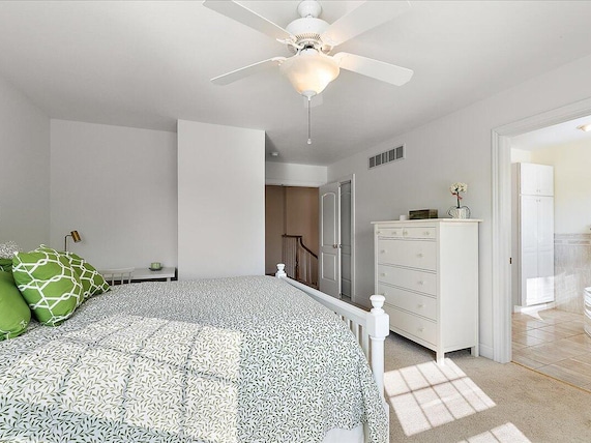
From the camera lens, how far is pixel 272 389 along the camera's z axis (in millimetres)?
1345

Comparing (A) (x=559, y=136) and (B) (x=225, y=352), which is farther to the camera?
(A) (x=559, y=136)

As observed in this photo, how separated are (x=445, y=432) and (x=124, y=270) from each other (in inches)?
124

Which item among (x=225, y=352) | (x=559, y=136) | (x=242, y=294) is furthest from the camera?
(x=559, y=136)

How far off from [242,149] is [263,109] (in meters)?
0.78

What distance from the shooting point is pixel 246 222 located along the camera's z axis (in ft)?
12.7

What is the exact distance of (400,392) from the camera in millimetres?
2290

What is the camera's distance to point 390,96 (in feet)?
9.40

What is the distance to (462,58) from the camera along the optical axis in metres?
2.19

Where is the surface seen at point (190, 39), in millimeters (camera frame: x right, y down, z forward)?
(-695, -1214, 2045)

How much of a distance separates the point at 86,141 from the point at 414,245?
4.14m

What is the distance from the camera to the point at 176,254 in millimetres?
4217

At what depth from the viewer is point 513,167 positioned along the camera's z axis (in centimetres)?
435

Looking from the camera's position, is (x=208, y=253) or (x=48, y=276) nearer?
(x=48, y=276)

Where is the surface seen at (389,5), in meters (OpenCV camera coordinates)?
(0.40, -0.91, 1.26)

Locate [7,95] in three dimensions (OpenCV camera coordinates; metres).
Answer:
(-2.54, -1.11, 2.78)

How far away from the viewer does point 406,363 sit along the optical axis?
2.78m

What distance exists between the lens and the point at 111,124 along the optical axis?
394 centimetres

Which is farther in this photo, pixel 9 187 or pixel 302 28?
pixel 9 187

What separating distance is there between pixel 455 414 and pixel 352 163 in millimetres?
3960

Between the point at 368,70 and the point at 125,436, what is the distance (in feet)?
7.02

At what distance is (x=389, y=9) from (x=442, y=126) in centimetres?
246

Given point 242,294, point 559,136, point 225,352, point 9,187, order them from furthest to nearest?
point 559,136 > point 9,187 > point 242,294 > point 225,352
